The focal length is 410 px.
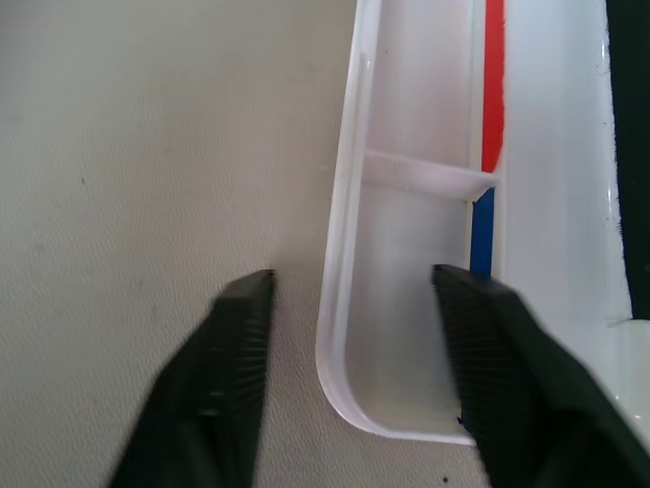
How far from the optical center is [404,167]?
0.340ft

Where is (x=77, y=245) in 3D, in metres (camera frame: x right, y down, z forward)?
(-0.061, 0.000, 0.100)

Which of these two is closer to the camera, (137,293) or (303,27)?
(137,293)

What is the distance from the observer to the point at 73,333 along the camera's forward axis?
0.094 meters

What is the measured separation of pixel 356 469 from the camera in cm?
9.1

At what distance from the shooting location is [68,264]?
0.324ft

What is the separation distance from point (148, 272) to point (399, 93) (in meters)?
0.086

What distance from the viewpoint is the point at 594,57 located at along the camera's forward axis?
125 mm

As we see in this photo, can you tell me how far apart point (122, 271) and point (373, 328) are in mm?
63

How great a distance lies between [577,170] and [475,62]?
1.71 inches

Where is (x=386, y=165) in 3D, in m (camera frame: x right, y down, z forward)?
(0.015, -0.020, 0.104)

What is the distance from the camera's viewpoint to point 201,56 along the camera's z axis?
117 mm

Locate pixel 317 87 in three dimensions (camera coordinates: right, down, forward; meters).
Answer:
(-0.002, -0.045, 0.118)

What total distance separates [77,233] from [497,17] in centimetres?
13.5

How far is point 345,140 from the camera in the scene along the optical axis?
0.103m

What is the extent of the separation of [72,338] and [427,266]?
88 millimetres

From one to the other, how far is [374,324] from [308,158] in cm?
4.8

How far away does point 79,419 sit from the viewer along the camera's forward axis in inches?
3.52

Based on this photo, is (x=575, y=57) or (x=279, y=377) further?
(x=575, y=57)

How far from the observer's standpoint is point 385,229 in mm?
109

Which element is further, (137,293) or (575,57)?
(575,57)
